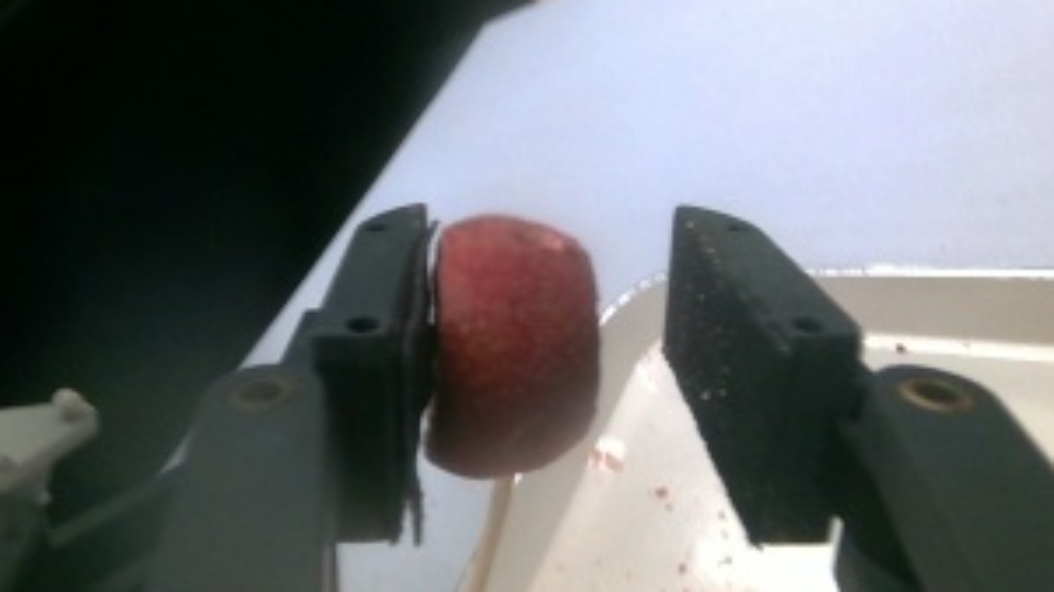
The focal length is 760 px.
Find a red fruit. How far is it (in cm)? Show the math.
Position in the image: (516, 285)
Edge pixels: (510, 469), (521, 221)
Size in the image = sqrt((521 - 510)^2 + (469 - 221)^2) = 248 px
Physical size: about 3.1 cm
Distance from the camera = focal length * physical size / size in the image = 760 * 3.1 / 248 = 9.5 cm
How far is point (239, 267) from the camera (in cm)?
109.2
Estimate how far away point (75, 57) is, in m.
1.006
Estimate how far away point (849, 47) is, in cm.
27.5
